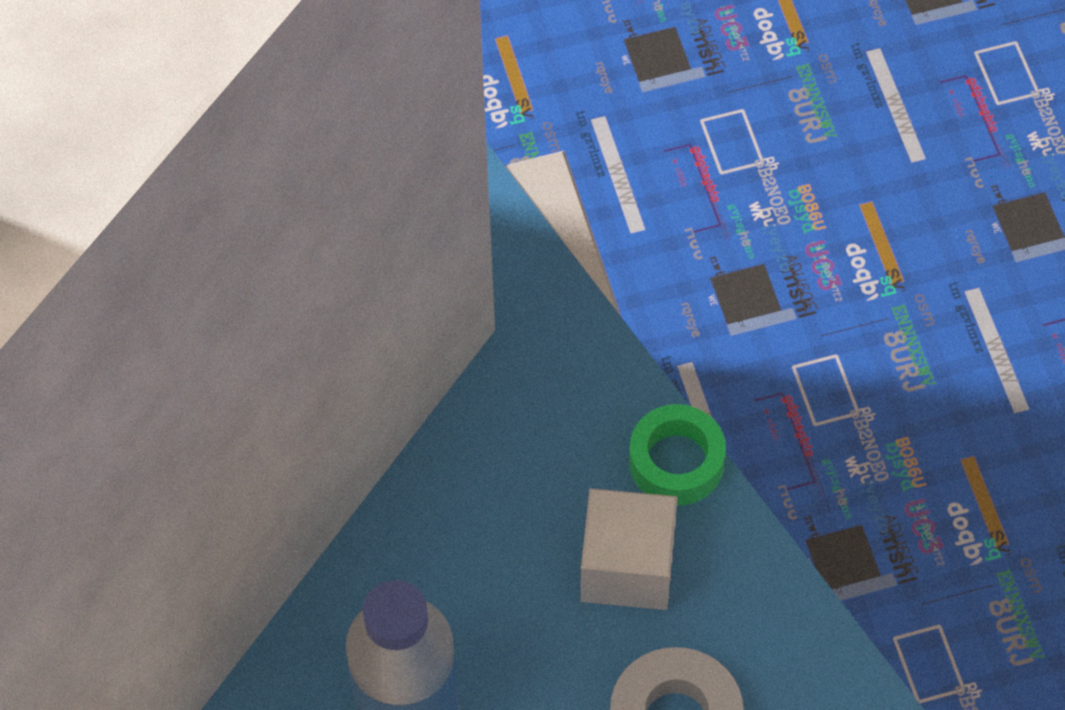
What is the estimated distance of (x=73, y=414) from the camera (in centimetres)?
114.0

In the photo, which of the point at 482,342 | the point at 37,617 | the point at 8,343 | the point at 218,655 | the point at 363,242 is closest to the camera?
the point at 8,343

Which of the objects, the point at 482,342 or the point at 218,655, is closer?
the point at 218,655

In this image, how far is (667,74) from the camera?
2.578 meters

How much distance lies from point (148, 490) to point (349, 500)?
25.9cm

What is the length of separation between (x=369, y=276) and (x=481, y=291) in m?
0.166

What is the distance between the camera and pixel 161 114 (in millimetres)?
1102

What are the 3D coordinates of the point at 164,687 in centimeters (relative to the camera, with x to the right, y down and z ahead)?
(-17.9, 16.2, 139.8)

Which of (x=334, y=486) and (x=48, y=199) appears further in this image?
(x=334, y=486)

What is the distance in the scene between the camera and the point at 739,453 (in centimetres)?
239.9

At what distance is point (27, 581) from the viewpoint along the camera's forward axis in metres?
1.186

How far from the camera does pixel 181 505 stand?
4.242 feet

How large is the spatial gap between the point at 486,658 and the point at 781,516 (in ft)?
3.038

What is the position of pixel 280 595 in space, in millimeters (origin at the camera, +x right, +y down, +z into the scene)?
(-129, 124, 1480)

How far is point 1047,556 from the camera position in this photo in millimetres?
2352

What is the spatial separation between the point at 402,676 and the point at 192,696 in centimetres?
13.8

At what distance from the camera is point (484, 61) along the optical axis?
8.488ft
